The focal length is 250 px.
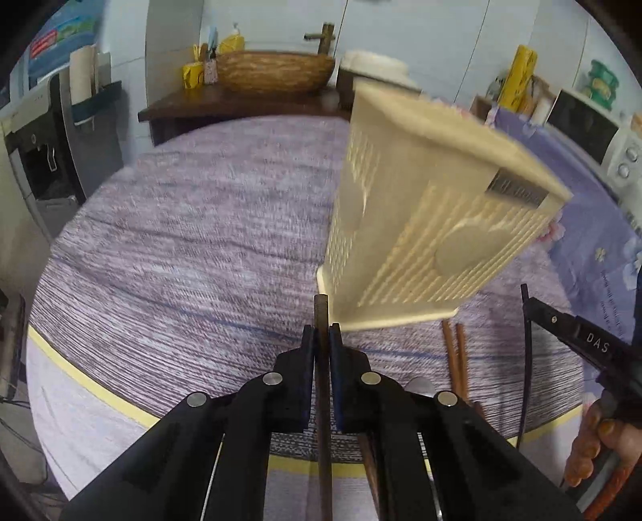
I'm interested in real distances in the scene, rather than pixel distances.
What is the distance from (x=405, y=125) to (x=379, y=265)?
0.072 metres

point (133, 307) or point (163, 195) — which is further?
point (163, 195)

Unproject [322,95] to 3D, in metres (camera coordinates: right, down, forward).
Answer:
(0.004, -0.542, 0.628)

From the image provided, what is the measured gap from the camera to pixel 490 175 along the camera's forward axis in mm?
77

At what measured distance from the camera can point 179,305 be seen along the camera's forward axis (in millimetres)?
168

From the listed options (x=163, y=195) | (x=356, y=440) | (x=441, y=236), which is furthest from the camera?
(x=163, y=195)

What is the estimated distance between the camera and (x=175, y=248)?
19.9 centimetres

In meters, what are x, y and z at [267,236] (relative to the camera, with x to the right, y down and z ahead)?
(-0.050, -0.031, 0.226)

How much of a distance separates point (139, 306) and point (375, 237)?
0.602 ft

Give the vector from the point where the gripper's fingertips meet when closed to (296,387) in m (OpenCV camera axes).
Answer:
(-0.008, 0.006, -0.054)

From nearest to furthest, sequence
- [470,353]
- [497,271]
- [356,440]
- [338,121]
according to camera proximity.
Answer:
[356,440], [497,271], [470,353], [338,121]

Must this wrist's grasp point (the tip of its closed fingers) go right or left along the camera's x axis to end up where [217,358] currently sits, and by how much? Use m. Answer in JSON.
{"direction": "left", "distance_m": 0.071}

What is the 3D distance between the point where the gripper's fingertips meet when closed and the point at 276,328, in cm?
5.4

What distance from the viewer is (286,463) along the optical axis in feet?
0.380

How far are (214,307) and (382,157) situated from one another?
0.502 feet

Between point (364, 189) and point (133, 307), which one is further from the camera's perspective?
point (133, 307)

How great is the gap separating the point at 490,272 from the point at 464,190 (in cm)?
10.1

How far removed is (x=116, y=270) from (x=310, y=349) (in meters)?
0.202

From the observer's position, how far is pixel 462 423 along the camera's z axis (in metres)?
0.051

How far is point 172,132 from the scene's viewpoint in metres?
0.568

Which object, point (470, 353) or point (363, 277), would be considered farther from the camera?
point (470, 353)

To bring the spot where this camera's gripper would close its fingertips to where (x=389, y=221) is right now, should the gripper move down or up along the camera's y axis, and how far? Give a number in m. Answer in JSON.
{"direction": "up", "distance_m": 0.055}

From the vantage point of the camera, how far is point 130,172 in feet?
0.861

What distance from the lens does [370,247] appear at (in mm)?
117

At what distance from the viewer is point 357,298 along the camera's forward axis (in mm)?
152

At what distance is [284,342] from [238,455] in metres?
0.122

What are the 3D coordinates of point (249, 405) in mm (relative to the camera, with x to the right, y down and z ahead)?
(-22, 42, 65)
